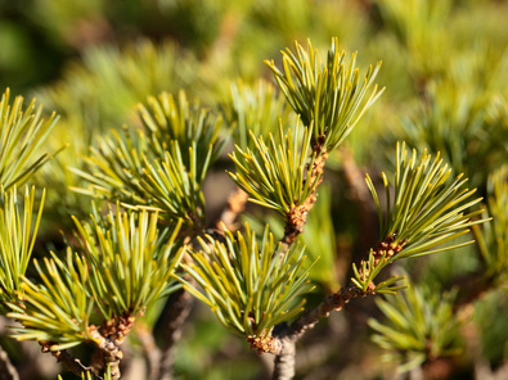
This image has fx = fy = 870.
How much distance separates the camera from the spot at pixel (466, 164)? Tell me briefly.
Answer: Somewhere near 40.5 cm.
Does the brown branch seen at (322, 311) or the spot at pixel (464, 75) sit farther from the camera? Tell me briefly.
Answer: It's the spot at pixel (464, 75).
What distance is the spot at pixel (211, 276) from the camera at? Tell me briefly.
Answer: About 30.9 cm from the camera.
